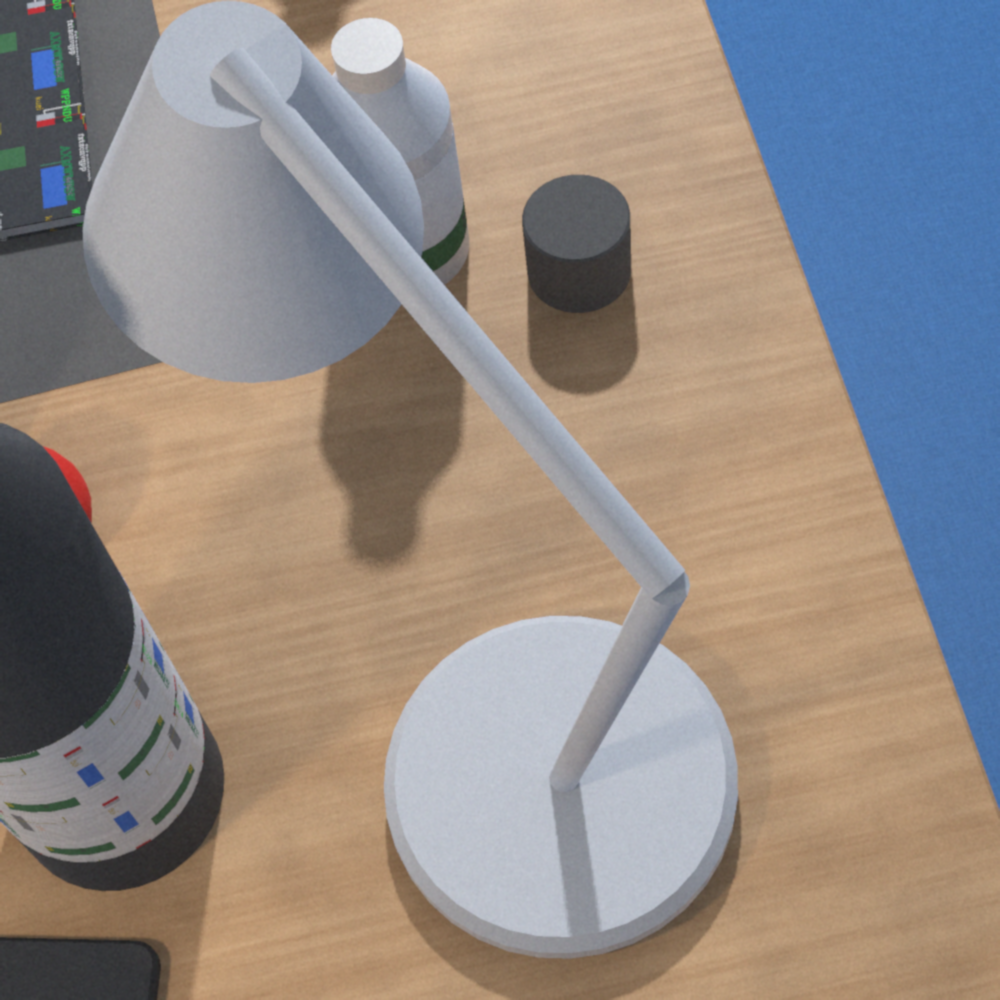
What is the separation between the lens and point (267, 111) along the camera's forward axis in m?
0.500

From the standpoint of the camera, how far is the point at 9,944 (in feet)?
2.476

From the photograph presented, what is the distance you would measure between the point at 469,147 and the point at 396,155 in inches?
14.07

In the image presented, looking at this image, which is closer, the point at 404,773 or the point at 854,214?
the point at 404,773

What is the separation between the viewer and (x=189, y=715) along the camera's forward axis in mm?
731

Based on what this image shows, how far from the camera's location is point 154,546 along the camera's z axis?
0.845 m

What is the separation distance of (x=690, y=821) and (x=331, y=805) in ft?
0.489

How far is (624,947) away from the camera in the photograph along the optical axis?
0.745 meters

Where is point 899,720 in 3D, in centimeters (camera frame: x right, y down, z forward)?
(16.5, 9.1, 78.1)

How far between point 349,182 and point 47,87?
20.30 inches

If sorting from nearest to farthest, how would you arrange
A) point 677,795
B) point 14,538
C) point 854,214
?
point 14,538 → point 677,795 → point 854,214

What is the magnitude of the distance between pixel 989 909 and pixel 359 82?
0.421 meters

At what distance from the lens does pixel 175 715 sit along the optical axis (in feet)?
2.323

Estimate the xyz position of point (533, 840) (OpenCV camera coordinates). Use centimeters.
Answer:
(1.3, 13.5, 74.9)

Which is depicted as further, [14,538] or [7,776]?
[7,776]

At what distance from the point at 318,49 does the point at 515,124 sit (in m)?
0.116

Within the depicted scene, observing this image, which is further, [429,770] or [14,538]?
[429,770]

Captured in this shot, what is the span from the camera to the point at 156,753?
0.697 meters

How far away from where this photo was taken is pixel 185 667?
2.676 feet

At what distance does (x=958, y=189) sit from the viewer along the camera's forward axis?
1.984 m

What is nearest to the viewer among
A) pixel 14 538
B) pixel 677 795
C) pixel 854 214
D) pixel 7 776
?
pixel 14 538

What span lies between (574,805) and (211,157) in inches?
13.56

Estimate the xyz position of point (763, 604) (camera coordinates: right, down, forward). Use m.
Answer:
(0.113, 0.045, 0.810)
